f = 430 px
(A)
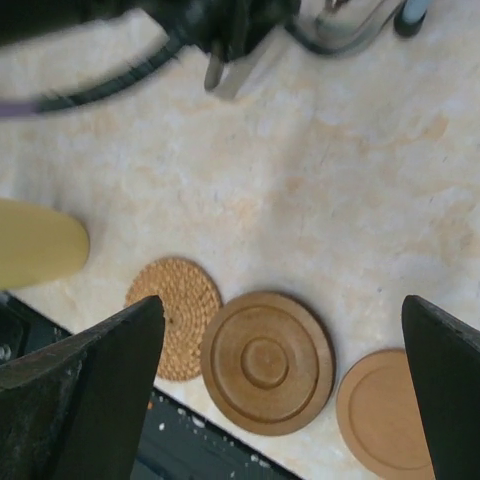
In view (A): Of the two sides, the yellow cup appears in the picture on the left.
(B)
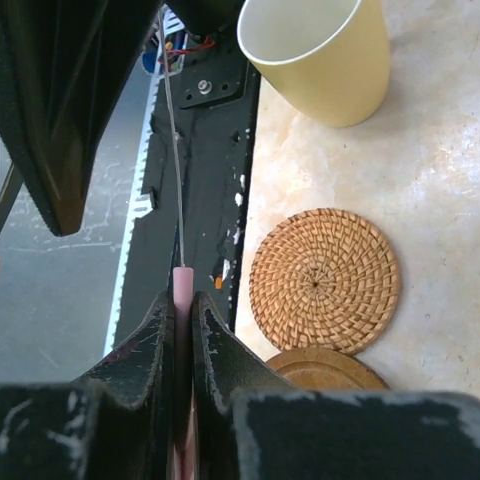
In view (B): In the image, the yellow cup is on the right.
